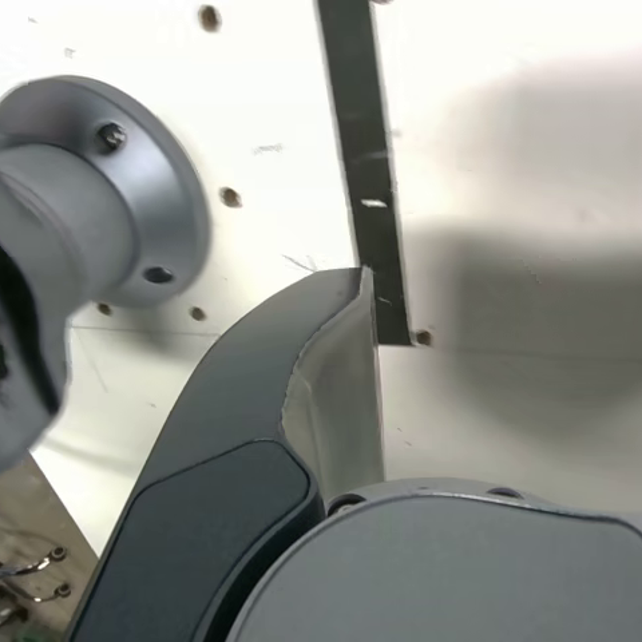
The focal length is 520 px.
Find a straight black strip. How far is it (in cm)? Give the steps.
Pixel: (363, 173)
Opposite edges: (345, 176), (391, 168)
Apparent size = sqrt((391 - 345)^2 + (176 - 168)^2) = 47 px
Real size: about 1.8 cm
Depth = focal length * real size / apparent size = 520 * 1.8 / 47 = 19.9 cm
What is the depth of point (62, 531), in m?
2.09
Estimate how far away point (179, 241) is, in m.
0.23
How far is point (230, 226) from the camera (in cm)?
22.9
